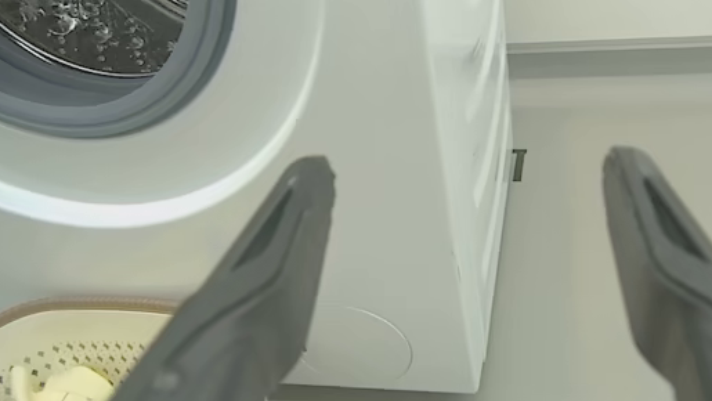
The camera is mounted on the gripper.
### Compute the depth of point 250,69 in camera coordinates.
Its depth is about 50.0 centimetres.

### how far away is point 448,31 from the camera in this shot
Close to 48.5 centimetres.

### Compared with point 144,300, is point 415,69 closer to the camera? (yes/no)
yes

